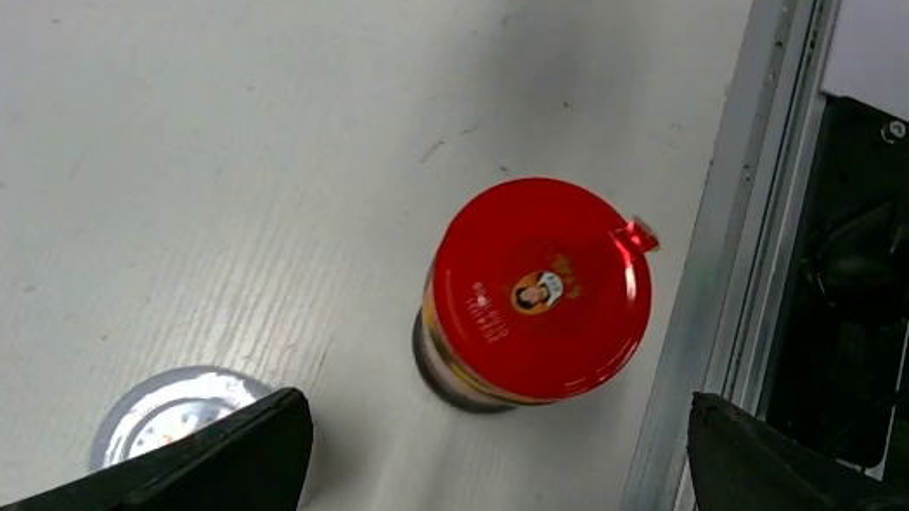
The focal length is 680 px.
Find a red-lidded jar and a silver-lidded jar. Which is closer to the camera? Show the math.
Red-lidded jar: pixel (537, 293), depth ≈ 19.3 cm
Silver-lidded jar: pixel (174, 414), depth ≈ 29.0 cm
Depths: 19.3 < 29.0
Closer: red-lidded jar
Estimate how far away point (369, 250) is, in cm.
32.3
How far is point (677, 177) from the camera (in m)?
0.362
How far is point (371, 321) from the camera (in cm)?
31.8
